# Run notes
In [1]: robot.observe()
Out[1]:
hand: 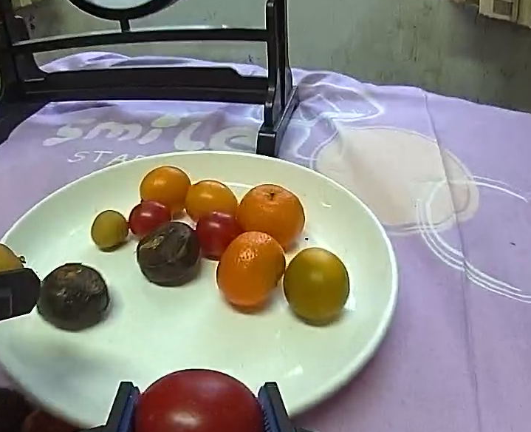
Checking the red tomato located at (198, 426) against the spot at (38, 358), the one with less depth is the red tomato located at (198, 426).
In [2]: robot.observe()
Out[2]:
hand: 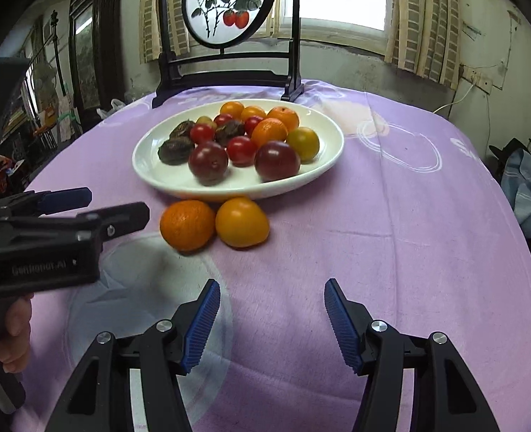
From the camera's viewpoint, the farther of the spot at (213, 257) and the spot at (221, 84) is the spot at (221, 84).
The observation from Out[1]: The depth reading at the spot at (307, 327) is twenty-six centimetres.
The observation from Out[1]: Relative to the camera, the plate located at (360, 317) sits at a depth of twenty-five centimetres.
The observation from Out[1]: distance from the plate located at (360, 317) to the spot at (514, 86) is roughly ninety-eight centimetres
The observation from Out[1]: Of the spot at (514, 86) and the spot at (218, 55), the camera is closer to the spot at (514, 86).
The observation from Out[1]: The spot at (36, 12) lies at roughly one hundred eleven centimetres from the camera.
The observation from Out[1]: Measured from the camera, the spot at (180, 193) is thirty-three centimetres away.
